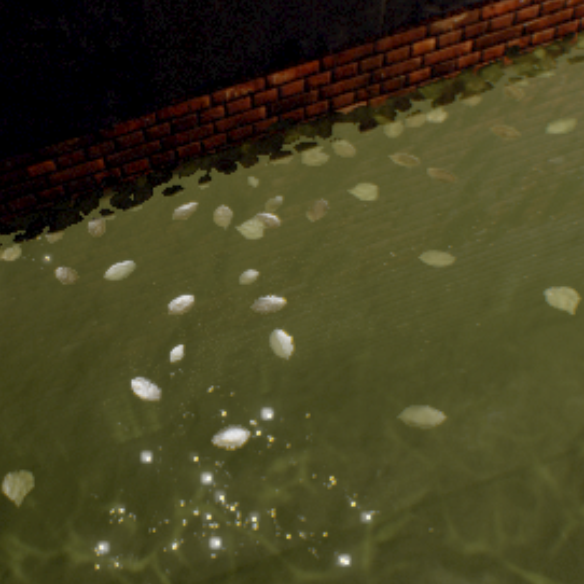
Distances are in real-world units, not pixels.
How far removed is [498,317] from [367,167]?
2.94m

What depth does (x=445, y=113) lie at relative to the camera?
164 inches

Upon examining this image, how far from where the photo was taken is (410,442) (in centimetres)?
675

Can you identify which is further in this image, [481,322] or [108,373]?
[481,322]

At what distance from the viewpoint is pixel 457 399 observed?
693cm

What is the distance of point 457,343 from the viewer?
22.5 ft

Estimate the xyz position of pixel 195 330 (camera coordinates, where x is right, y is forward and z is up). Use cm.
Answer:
(-77, 526, -29)

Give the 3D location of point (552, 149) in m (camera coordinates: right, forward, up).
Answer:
(1.75, 5.36, 1.02)

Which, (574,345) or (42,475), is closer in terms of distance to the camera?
(42,475)

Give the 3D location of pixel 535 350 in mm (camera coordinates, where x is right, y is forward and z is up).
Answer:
(2145, 7159, -514)

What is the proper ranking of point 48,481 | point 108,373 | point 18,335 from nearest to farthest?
point 18,335 < point 108,373 < point 48,481

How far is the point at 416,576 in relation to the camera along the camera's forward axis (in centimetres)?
639

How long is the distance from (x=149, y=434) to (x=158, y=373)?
94 cm

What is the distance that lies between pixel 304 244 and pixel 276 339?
1.86 meters

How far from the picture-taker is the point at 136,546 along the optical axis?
6074mm

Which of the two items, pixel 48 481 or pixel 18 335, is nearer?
pixel 18 335

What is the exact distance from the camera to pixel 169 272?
461 cm

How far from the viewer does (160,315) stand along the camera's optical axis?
4.94 meters

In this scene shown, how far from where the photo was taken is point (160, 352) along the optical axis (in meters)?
5.30

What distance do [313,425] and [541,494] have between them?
202 cm

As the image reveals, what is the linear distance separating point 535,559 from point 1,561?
4.57 meters

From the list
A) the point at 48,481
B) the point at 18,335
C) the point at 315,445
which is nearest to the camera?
the point at 18,335

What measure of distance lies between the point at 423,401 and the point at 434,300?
41.0 inches
